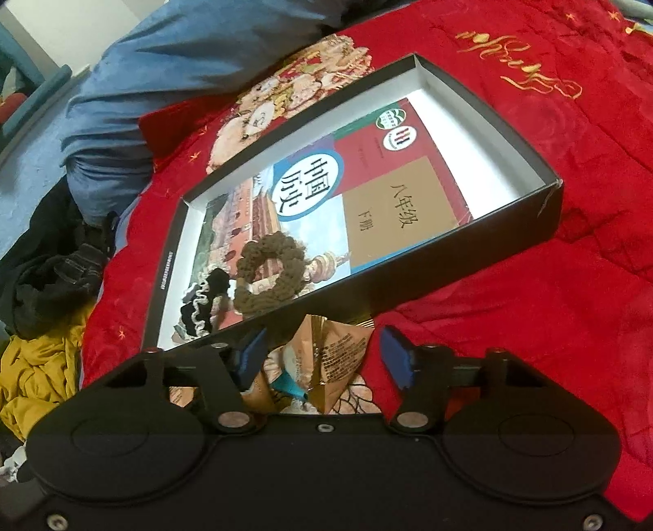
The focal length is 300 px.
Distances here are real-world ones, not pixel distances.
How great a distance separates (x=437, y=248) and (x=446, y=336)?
0.05 m

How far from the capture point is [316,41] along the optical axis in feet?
1.67

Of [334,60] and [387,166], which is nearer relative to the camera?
[387,166]

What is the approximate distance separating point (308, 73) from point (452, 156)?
0.35m

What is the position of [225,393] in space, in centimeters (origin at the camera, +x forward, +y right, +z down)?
(6.5, -2.4, 3.3)

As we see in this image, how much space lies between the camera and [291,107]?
15.29 inches

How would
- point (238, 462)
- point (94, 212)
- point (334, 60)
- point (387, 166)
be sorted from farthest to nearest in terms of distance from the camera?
point (94, 212)
point (334, 60)
point (387, 166)
point (238, 462)

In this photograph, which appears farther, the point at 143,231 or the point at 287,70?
the point at 287,70

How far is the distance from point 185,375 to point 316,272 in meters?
0.14

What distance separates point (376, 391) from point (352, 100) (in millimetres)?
260

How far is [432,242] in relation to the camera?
0.13m

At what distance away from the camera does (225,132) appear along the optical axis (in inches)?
18.37

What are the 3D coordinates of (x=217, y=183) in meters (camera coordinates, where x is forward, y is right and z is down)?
(0.339, -0.127, -0.087)

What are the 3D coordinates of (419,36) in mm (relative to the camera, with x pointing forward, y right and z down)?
(332, 134, -311)

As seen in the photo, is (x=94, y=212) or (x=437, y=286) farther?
(x=94, y=212)

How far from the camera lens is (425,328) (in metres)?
0.15

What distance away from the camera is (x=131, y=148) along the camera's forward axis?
53.7cm

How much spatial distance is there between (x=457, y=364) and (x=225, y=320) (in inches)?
7.48

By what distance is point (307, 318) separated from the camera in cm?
13.2

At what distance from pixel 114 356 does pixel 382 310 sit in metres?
0.34

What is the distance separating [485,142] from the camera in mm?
186

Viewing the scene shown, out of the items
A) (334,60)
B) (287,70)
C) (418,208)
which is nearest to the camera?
(418,208)

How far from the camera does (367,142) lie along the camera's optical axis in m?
0.25
